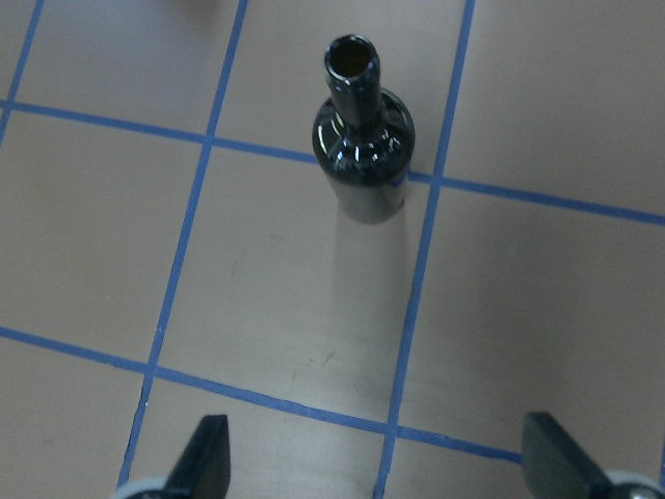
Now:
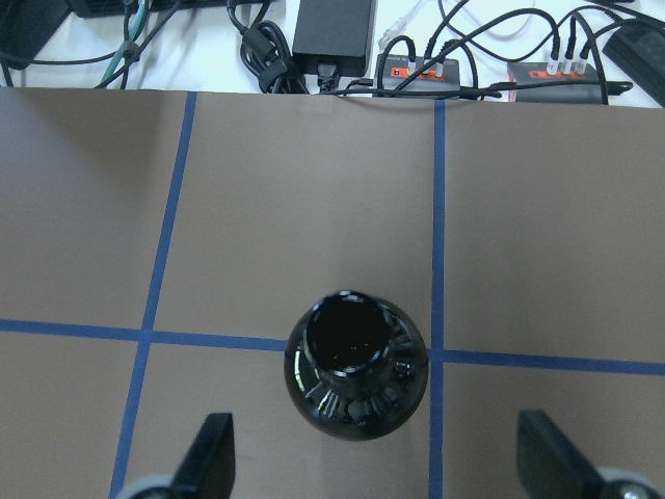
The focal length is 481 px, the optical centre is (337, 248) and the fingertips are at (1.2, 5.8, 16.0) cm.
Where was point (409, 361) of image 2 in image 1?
[400, 140]
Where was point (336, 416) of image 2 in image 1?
[347, 166]
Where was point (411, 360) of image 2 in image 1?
[401, 140]
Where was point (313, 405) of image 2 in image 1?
[333, 162]
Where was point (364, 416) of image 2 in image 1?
[365, 168]
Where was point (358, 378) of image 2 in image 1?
[356, 98]
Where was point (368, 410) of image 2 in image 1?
[367, 163]
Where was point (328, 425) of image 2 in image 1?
[341, 175]
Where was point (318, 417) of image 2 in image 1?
[337, 170]
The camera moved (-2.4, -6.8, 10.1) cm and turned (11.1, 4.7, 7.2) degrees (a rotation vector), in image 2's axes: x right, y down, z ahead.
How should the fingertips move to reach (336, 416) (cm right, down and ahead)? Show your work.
Same point in image 1: (347, 166)
Lens distortion: small
Without the rotation = (347, 166) rotated by (-11.1, -4.7, -7.2) degrees = (303, 262)
Disparity in y = 262 - 416 = -154 px
Pixels from centre = 262 - 248 = 14 px
Depth = (focal length * move down - pixels from centre * move ahead) / disparity = (481 * (-6.8) - 14 * 10.1) / (-154) = (-3270.8 - 141.4) / (-154) = -3412.2 / (-154) = 22.2 cm
Right of the camera = (x - centre x) * depth / focal length = (336 - 337) * 22.2 / 481 = 0.0 cm
Down from the camera = (y - centre y) * depth / focal length = (416 - 248) * 22.2 / 481 = 7.8 cm
From the fingertips = (right, down, depth) - fingertips = (0.0, 7.8, 22.2) - (1.2, 5.8, 16.0) = (-1.2, 2.0, 6.2) cm
Between the fingers? no
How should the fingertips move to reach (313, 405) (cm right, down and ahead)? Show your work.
Same point in image 1: (333, 162)
Lens distortion: small
Without the rotation = (333, 162) rotated by (-11.1, -4.7, -7.2) degrees = (289, 259)
Disparity in y = 259 - 405 = -146 px
Pixels from centre = 259 - 248 = 11 px
Depth = (focal length * move down - pixels from centre * move ahead) / disparity = (481 * (-6.8) - 11 * 10.1) / (-146) = (-3270.8 - 111.1) / (-146) = -3381.9 / (-146) = 23.2 cm
Right of the camera = (x - centre x) * depth / focal length = (313 - 337) * 23.2 / 481 = -1.2 cm
Down from the camera = (y - centre y) * depth / focal length = (405 - 248) * 23.2 / 481 = 7.6 cm
From the fingertips = (right, down, depth) - fingertips = (-1.2, 7.6, 23.2) - (1.2, 5.8, 16.0) = (-2.4, 1.8, 7.2) cm
Between the fingers? no
